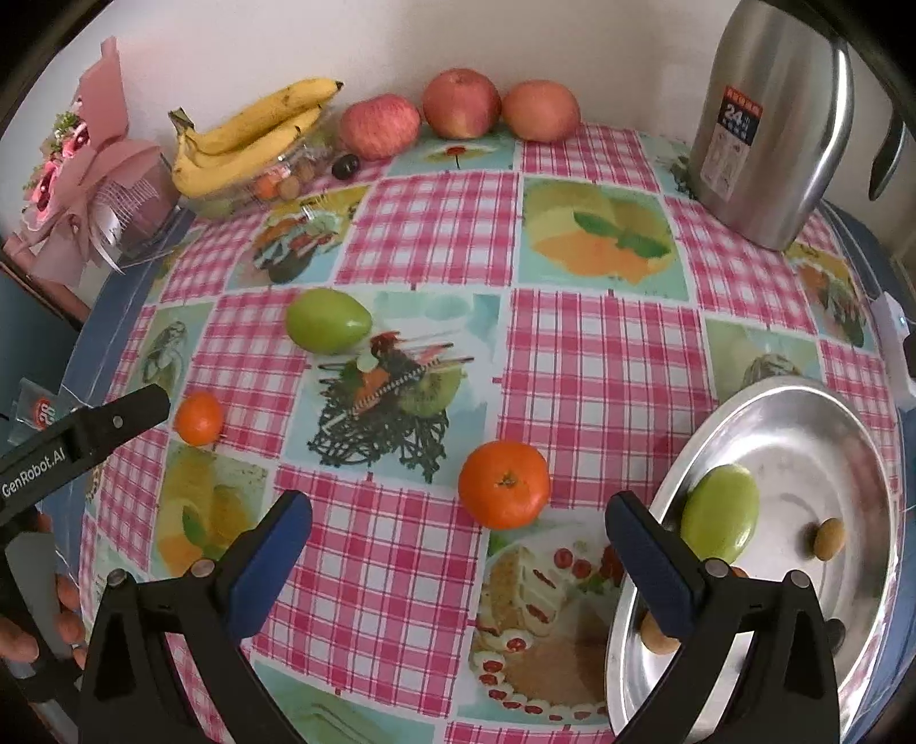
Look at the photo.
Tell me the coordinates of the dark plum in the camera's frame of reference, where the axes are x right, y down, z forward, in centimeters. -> (-10.3, -21.1, 26.7)
